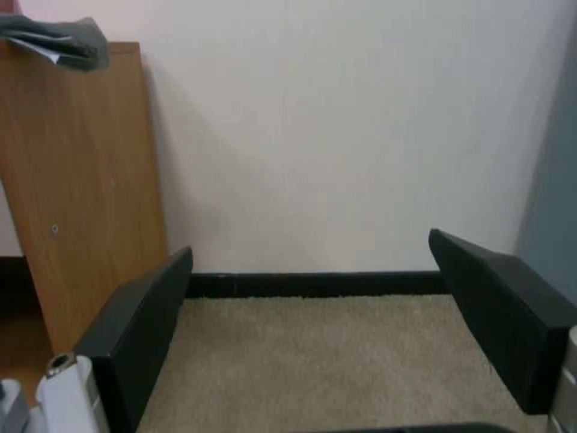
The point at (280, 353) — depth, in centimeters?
61.1 cm.

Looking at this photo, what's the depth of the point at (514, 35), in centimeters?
55.7 cm.

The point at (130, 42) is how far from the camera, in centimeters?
51.4 cm.

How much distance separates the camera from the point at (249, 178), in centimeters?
63.8 cm.

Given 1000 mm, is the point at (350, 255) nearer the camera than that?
Yes.

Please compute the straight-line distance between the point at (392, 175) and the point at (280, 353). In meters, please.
0.374 m.

